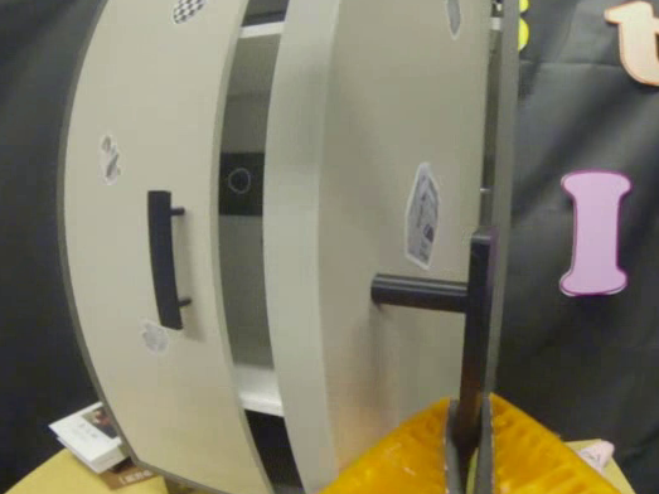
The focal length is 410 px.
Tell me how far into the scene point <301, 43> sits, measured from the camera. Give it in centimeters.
9.1 centimeters.

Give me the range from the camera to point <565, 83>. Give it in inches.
12.2 inches.

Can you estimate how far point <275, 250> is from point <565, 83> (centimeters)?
36.0 centimeters.

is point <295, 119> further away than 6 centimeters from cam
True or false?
True.

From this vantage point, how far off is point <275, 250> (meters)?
0.099 meters.

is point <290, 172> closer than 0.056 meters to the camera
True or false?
False.

